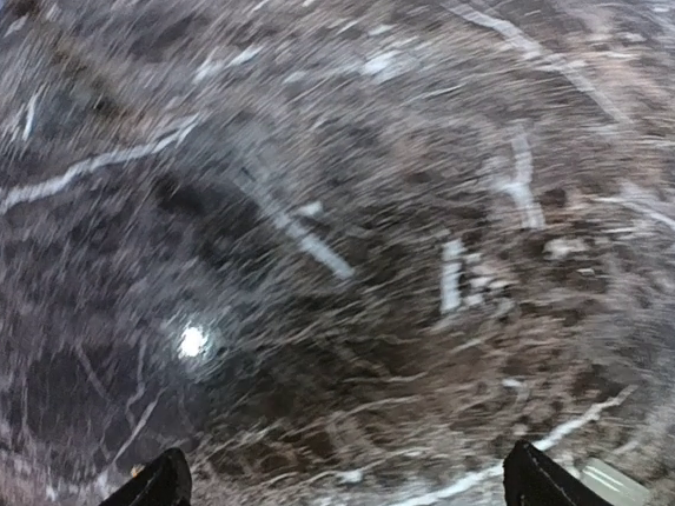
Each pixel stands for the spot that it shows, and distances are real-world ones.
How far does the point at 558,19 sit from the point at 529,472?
349 millimetres

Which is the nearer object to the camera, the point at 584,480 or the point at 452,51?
the point at 584,480

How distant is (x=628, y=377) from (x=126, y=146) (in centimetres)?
34.2

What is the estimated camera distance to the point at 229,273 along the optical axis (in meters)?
0.206

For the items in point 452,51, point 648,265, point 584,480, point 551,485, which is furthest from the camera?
point 452,51

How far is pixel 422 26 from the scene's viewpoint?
0.259 meters

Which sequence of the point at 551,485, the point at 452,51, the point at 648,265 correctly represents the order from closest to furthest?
the point at 551,485 → the point at 648,265 → the point at 452,51

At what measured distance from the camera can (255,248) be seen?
0.210 metres

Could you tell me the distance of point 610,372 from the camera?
0.192 m

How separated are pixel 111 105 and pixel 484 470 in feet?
1.059

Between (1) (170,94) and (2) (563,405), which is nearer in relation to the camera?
(2) (563,405)

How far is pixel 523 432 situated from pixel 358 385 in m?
0.093

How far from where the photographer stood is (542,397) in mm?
189

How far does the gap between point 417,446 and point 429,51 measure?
24.7 centimetres

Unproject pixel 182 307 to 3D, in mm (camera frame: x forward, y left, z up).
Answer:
(201, 82, -29)

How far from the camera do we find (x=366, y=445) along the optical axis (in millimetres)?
183

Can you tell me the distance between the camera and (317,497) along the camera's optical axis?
17.5 cm

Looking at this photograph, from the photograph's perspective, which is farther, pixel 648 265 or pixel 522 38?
pixel 522 38

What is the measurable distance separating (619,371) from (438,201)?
150 millimetres

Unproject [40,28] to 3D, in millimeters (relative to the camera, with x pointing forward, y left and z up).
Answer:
(269, 280, 213)

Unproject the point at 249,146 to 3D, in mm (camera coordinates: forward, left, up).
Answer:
(228, 52, 62)

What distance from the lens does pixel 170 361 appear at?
0.193 meters

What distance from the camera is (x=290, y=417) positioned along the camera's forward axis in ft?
0.613
